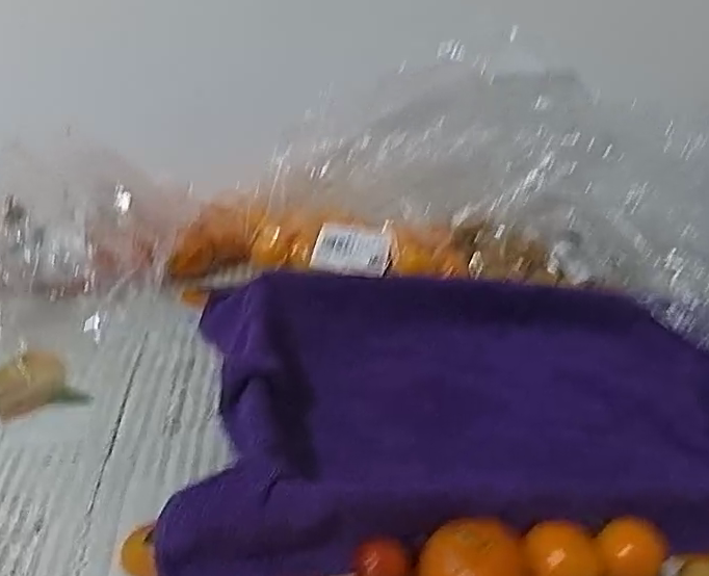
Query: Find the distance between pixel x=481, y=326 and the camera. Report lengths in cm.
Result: 42.6 centimetres
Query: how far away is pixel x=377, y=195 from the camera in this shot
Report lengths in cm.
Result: 52.2 centimetres
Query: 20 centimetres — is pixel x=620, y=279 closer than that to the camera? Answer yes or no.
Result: no
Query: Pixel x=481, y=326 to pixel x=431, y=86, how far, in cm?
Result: 22.9 centimetres
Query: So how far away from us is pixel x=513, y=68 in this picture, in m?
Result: 0.543 metres
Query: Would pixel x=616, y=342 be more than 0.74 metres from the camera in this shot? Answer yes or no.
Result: no
